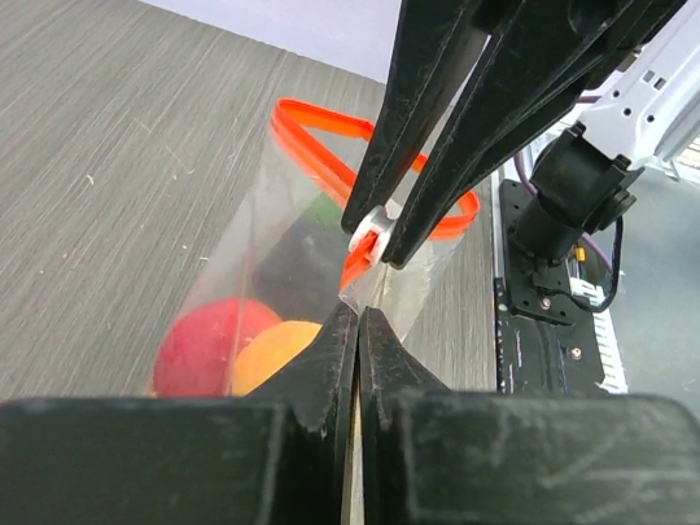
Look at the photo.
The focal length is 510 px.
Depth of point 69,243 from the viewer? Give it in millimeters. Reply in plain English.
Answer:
The camera sees point 69,243 at a depth of 416 mm.
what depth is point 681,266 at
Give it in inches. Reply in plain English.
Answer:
Looking through the camera, point 681,266 is about 24.0 in away.
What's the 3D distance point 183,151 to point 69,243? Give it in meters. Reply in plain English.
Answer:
The 3D distance between point 183,151 and point 69,243 comes to 0.152 m.
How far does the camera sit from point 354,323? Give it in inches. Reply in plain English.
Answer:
The range from the camera to point 354,323 is 4.9 in.
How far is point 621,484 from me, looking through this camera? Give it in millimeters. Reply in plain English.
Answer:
In camera coordinates, point 621,484 has a depth of 30 mm.
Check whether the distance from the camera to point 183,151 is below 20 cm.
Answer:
no
